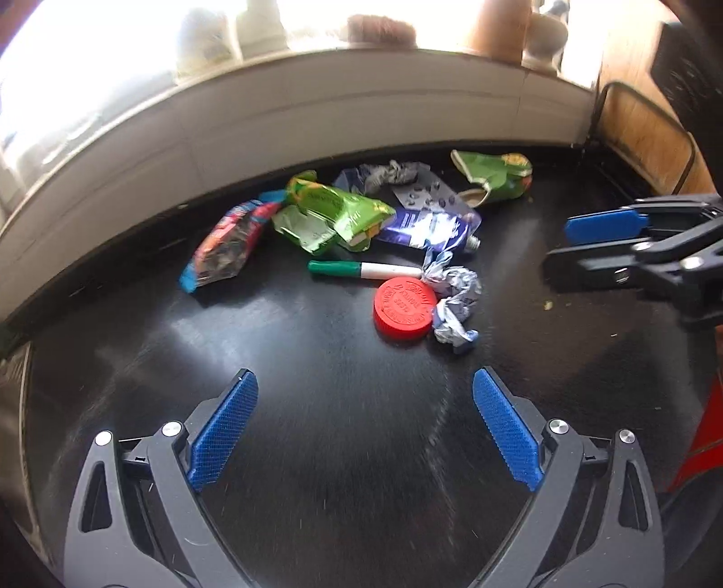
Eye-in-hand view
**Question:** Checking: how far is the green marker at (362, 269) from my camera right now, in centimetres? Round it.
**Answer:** about 24 centimetres

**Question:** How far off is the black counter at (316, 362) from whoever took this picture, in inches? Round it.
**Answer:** about 8 inches

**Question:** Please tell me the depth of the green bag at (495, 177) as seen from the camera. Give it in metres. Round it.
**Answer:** about 0.27 metres

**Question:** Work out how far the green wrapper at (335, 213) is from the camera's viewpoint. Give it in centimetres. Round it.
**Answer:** about 25 centimetres

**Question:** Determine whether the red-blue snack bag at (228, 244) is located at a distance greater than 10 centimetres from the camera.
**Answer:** yes

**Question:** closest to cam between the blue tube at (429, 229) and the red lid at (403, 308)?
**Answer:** the red lid

